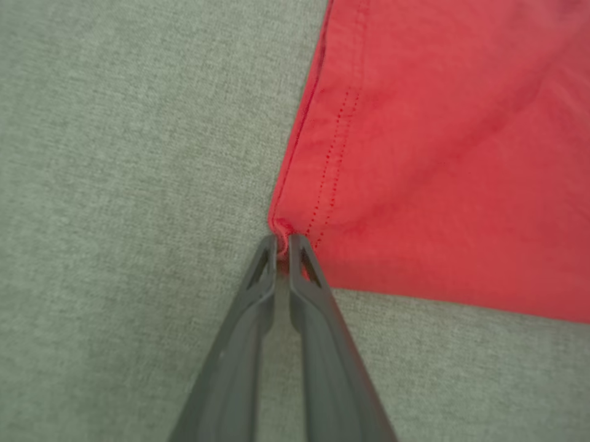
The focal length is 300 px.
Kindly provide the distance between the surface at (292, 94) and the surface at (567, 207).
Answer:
Approx. 0.129 m.
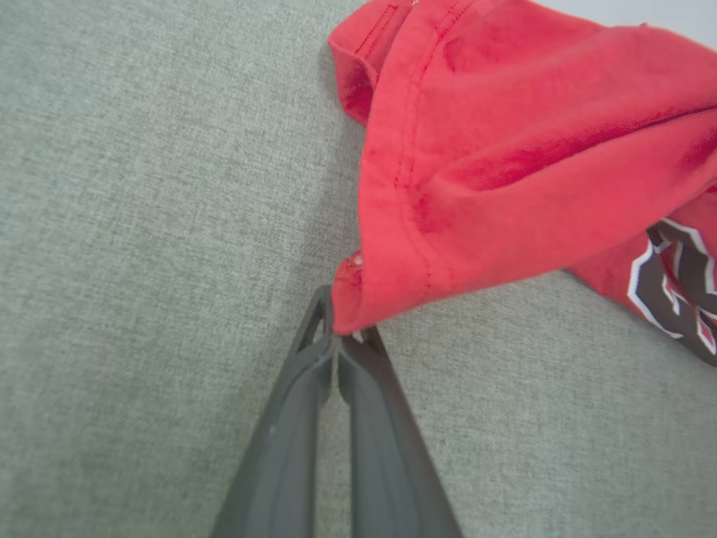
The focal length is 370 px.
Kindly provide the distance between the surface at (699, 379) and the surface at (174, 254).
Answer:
Approx. 0.224 m.
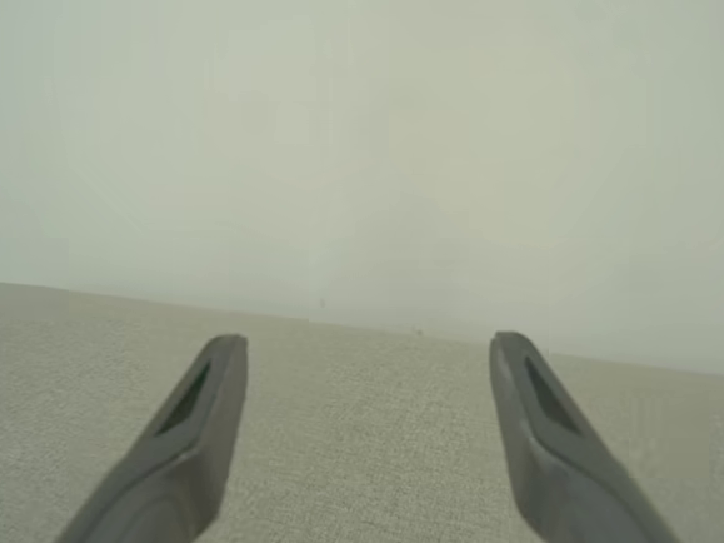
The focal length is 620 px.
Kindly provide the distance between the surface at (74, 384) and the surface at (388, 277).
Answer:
Approx. 0.304 m.
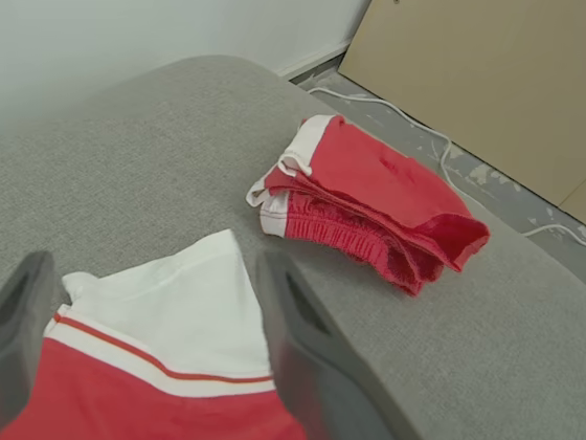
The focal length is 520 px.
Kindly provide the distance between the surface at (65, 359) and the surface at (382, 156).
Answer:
Approx. 0.321 m.
